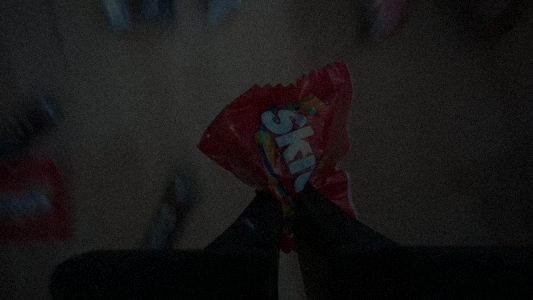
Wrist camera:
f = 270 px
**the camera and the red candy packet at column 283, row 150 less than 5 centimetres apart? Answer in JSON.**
{"result": false}

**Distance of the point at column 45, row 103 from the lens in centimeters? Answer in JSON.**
{"result_cm": 21.6}

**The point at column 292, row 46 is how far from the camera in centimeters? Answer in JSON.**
{"result_cm": 20.0}

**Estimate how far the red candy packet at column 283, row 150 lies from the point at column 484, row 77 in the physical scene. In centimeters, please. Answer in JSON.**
{"result_cm": 17.8}

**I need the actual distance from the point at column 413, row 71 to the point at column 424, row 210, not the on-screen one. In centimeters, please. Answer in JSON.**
{"result_cm": 9.7}

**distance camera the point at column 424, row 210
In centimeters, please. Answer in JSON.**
{"result_cm": 18.5}

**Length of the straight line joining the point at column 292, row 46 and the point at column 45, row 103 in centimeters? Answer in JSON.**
{"result_cm": 20.1}

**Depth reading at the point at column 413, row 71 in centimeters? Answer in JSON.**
{"result_cm": 18.9}

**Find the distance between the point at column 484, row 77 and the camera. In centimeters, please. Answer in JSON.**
{"result_cm": 18.4}

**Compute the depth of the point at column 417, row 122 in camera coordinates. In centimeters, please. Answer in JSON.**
{"result_cm": 18.8}

